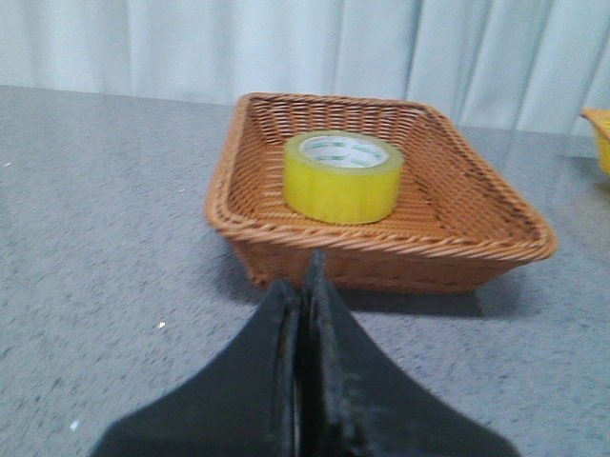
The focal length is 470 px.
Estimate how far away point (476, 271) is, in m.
0.318
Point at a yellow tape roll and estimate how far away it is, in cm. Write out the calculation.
Position in the image: (341, 175)
Opposite edges: (284, 175), (399, 178)
Size in pixels = √((399 - 284)² + (178 - 175)²) = 115 px
True size ≈ 10.3 cm
Distance = focal length · true size / size in pixels = 470 · 10.3 / 115 = 42.1 cm
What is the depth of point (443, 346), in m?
0.311
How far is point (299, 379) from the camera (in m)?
0.098
